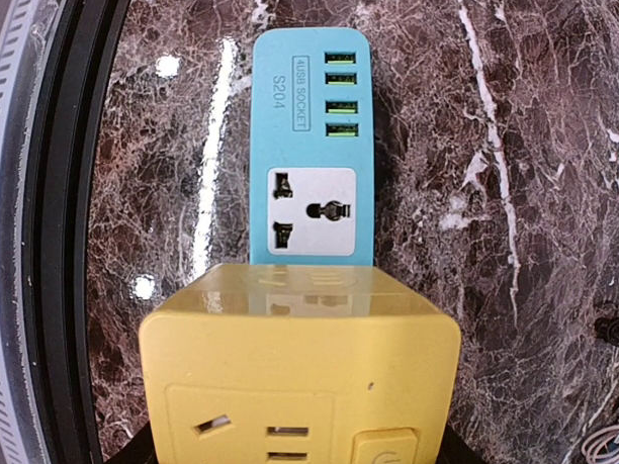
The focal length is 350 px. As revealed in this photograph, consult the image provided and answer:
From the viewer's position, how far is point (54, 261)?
0.170m

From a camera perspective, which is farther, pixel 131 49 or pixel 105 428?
pixel 131 49

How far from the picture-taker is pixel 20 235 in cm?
17.0

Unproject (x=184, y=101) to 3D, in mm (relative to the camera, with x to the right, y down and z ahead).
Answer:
(-64, -67, 162)

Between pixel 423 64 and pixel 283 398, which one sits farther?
pixel 423 64

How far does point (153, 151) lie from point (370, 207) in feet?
0.375

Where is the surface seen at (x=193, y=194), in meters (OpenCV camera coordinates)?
(-0.057, -0.019, 0.165)

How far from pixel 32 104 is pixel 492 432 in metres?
0.275

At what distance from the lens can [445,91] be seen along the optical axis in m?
0.157

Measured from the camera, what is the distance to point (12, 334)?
0.174 metres

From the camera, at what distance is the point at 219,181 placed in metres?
0.164

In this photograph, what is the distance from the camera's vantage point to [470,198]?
6.28 inches

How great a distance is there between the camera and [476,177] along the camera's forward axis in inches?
6.25

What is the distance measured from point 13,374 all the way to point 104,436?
0.700ft

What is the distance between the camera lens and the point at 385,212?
16.2 cm

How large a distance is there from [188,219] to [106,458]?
122 mm

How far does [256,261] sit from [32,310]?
169mm

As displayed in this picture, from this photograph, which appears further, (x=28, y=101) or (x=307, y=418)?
(x=28, y=101)

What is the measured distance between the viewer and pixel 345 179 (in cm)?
13.2

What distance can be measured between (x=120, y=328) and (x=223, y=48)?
6.43 inches

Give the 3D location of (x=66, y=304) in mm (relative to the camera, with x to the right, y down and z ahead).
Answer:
(-147, 44, 172)
